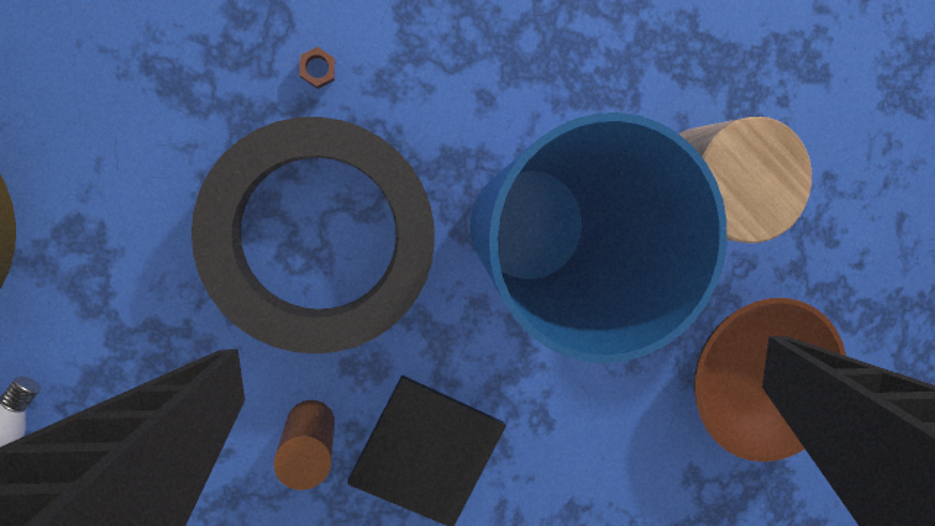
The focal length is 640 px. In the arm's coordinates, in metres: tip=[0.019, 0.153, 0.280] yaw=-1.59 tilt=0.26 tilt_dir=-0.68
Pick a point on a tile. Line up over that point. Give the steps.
Tile: pixel (427, 452)
Spot straight below the gripper: (414, 262)
Offset right in the image ≈ 0.004 m
Offset up in the image ≈ -0.102 m
Image right, in the arm's axes = (cos(yaw), sin(yaw)) = (cos(-1.59), sin(-1.59)) = (-0.019, -1.000)
Image up, in the arm's axes = (-sin(yaw), cos(yaw)) = (1.000, -0.019)
Move = offset right × image right + offset up × image up = 0.004 × (-0.019, -1.000) + (-0.102) × (1.000, -0.019) = (-0.102, -0.002) m
Target = tip + move = (0.019, 0.153) + (-0.102, -0.002) = (-0.083, 0.151) m
Length of the move = √((-0.102)² + (-0.002)²) = 0.102 m
Lined up before the move (within 0.02 m)? 0.102 ≥ 0.02, so no
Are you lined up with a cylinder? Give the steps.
Cylinder: pixel (306, 446)
Spot straight below the gripper: (414, 262)
Offset right in the image ≈ -0.053 m
Offset up in the image ≈ -0.075 m
Image right, in the arm's axes = (cos(yaw), sin(yaw)) = (cos(-1.59), sin(-1.59)) = (-0.019, -1.000)
Image up, in the arm's axes = (-sin(yaw), cos(yaw)) = (1.000, -0.019)
Move = offset right × image right + offset up × image up = -0.053 × (-0.019, -1.000) + (-0.075) × (1.000, -0.019) = (-0.074, 0.054) m
Target = tip + move = (0.019, 0.153) + (-0.074, 0.054) = (-0.055, 0.207) m
Length of the move = √((-0.074)² + 0.054²) = 0.092 m
Lined up (within 0.02 m)? 0.092 ≥ 0.02, so no
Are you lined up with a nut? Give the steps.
Nut: pixel (308, 59)
Spot straight below the gripper: (414, 262)
Offset right in the image ≈ -0.046 m
Offset up in the image ≈ 0.099 m
Image right, in the arm's axes = (cos(yaw), sin(yaw)) = (cos(-1.59), sin(-1.59)) = (-0.019, -1.000)
Image up, in the arm's axes = (-sin(yaw), cos(yaw)) = (1.000, -0.019)
Move = offset right × image right + offset up × image up = -0.046 × (-0.019, -1.000) + 0.099 × (1.000, -0.019) = (0.100, 0.044) m
Target = tip + move = (0.019, 0.153) + (0.100, 0.044) = (0.119, 0.197) m
Length of the move = √(0.100² + 0.044²) = 0.109 m
Lined up (within 0.02 m)? 0.109 ≥ 0.02, so no
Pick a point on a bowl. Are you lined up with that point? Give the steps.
Bowl: pixel (741, 376)
Spot straight below the gripper: (414, 262)
Offset right in the image ≈ 0.185 m
Offset up in the image ≈ -0.075 m
Image right, in the arm's axes = (cos(yaw), sin(yaw)) = (cos(-1.59), sin(-1.59)) = (-0.019, -1.000)
Image up, in the arm's axes = (-sin(yaw), cos(yaw)) = (1.000, -0.019)
Move = offset right × image right + offset up × image up = 0.185 × (-0.019, -1.000) + (-0.075) × (1.000, -0.019) = (-0.079, -0.184) m
Target = tip + move = (0.019, 0.153) + (-0.079, -0.184) = (-0.060, -0.031) m
Length of the move = √((-0.079)² + (-0.184)²) = 0.200 m
Lined up (within 0.02 m)? 0.200 ≥ 0.02, so no
